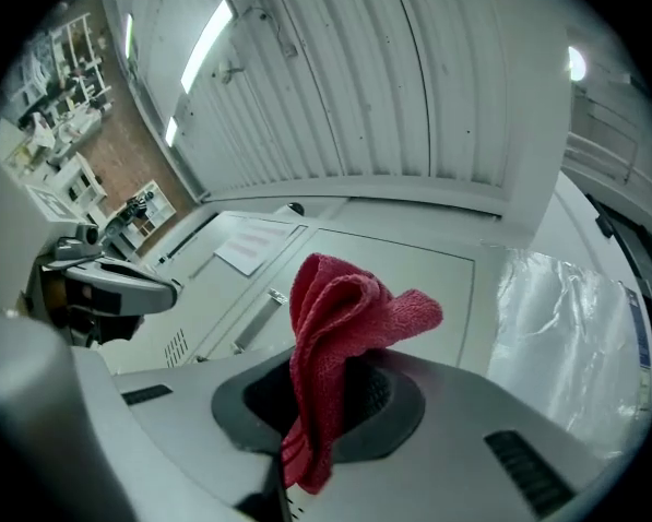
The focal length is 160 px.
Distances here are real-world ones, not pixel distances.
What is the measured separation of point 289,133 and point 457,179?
4.865 ft

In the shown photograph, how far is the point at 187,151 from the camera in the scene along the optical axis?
9.165 feet

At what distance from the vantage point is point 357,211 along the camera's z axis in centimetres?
118.0

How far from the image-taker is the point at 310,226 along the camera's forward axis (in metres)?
0.332

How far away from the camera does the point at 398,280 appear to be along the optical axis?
191 mm

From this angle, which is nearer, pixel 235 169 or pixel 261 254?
pixel 261 254

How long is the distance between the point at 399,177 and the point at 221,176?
10.962 feet

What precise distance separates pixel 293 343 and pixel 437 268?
0.643ft

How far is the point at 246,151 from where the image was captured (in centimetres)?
184.7

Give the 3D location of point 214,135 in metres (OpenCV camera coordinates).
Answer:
(-1.768, -1.990, 1.920)

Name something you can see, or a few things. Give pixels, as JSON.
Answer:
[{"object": "cloth", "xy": [341, 301]}]

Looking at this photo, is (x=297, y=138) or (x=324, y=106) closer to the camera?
(x=324, y=106)

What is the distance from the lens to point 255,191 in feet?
7.153

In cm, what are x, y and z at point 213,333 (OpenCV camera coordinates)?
(-17.6, 11.4, 21.5)

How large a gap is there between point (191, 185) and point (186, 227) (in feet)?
4.483

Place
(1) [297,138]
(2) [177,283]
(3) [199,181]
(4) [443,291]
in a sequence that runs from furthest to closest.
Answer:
(3) [199,181], (1) [297,138], (2) [177,283], (4) [443,291]

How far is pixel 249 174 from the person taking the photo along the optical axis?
7.207 feet

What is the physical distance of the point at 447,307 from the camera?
0.489 ft
